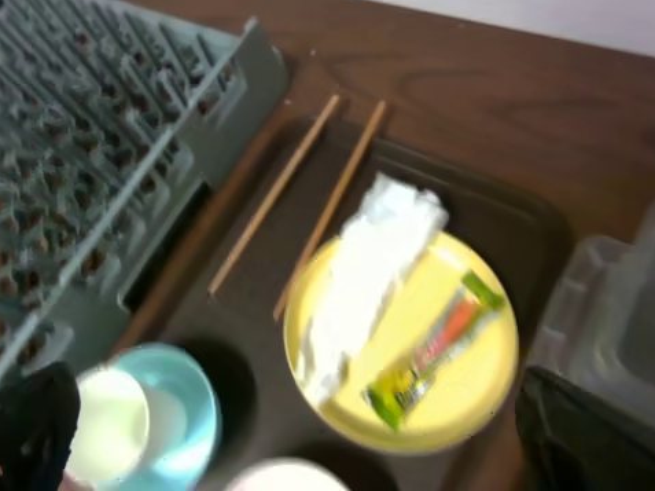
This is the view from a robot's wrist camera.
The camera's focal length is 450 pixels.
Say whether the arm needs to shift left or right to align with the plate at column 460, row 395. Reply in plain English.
To line up with the plate at column 460, row 395, the gripper must shift right.
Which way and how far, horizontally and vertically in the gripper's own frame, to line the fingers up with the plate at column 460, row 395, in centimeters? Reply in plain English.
The alignment correction needed for the plate at column 460, row 395 in the end effector's frame is 13.2 centimetres to the right and 18.3 centimetres down.
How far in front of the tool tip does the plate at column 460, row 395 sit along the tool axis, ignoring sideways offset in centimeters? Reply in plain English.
Measured along the approach axis, the fingertips are short of the plate at column 460, row 395 by 19.6 centimetres.
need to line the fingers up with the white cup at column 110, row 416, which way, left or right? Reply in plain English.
To bring the tool in line with the white cup at column 110, row 416, nudge it left.
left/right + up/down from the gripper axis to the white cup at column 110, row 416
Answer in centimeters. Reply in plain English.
The sideways and vertical offset from the gripper's axis to the white cup at column 110, row 416 is 13.0 centimetres to the left and 17.4 centimetres down.
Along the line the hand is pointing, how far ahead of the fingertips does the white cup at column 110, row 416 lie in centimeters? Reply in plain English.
In the gripper's forward direction, the gap from the tips to the white cup at column 110, row 416 measures 16.4 centimetres.
